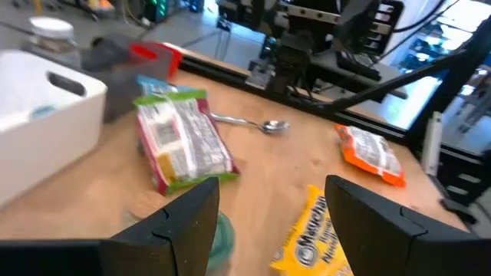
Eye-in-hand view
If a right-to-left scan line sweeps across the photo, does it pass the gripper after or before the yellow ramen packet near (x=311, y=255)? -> after
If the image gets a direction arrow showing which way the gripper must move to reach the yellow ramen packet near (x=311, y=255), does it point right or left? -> right
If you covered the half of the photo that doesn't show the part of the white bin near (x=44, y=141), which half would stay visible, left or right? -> left
